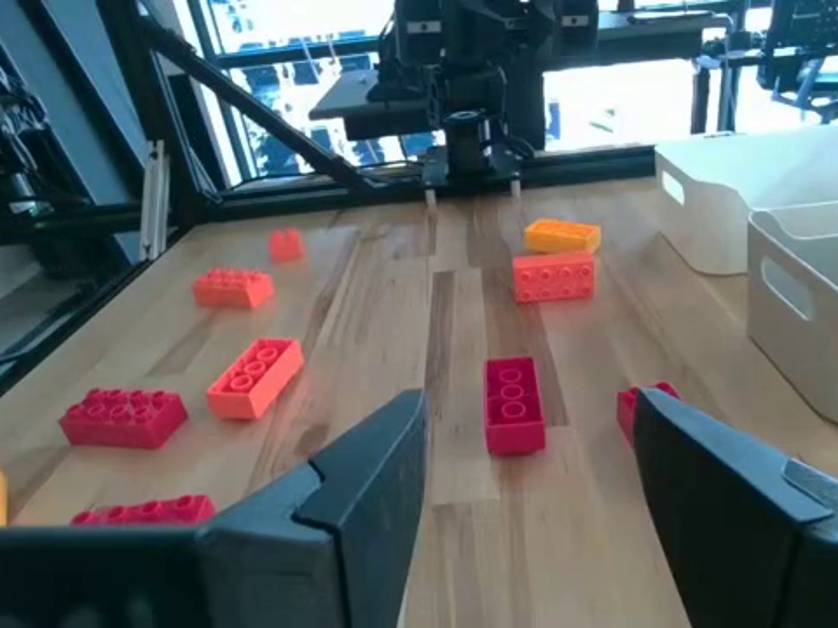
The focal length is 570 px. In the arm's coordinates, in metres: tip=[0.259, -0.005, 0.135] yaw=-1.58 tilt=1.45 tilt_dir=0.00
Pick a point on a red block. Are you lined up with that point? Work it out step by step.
Red block: pixel (514, 405)
Going straight down, the gripper lands: below the image
Error right in the image ≈ -0.005 m
Error up in the image ≈ 0.169 m
Image right, in the arm's axes = (cos(yaw), sin(yaw)) = (cos(-1.58), sin(-1.58)) = (-0.009, -1.000)
Image up, in the arm's axes = (-sin(yaw), cos(yaw)) = (1.000, -0.009)
Move = error right × image right + error up × image up = -0.005 × (-0.009, -1.000) + 0.169 × (1.000, -0.009) = (0.169, 0.003) m
New position = tip + move = (0.259, -0.005) + (0.169, 0.003) = (0.428, -0.002) m
Distance to move = √(0.169² + 0.003²) = 0.169 m
Lined up (within 0.02 m)? 0.169 ≥ 0.02, so no
